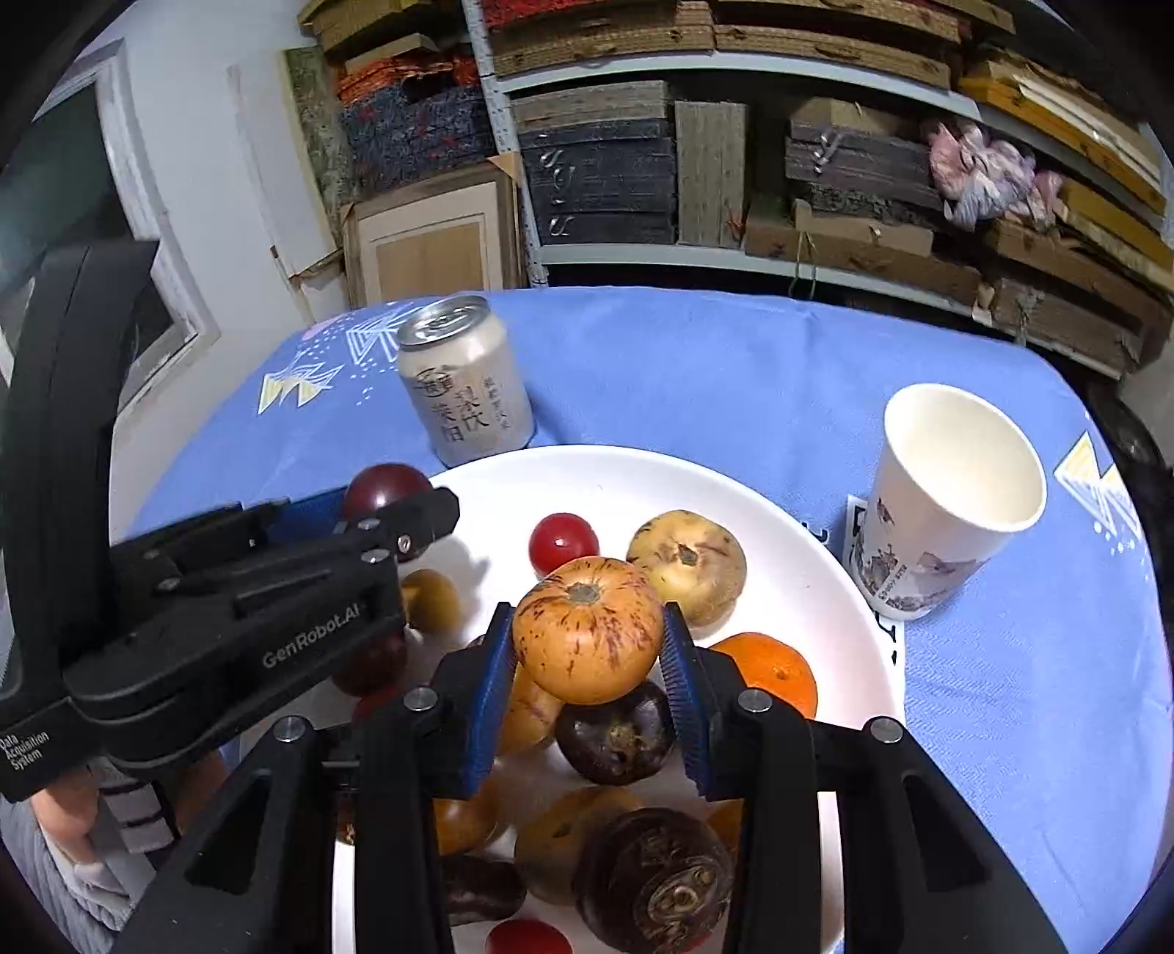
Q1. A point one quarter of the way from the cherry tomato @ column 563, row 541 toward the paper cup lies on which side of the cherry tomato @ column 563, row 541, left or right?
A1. right

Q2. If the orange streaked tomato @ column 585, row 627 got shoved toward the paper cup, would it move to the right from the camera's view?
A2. yes

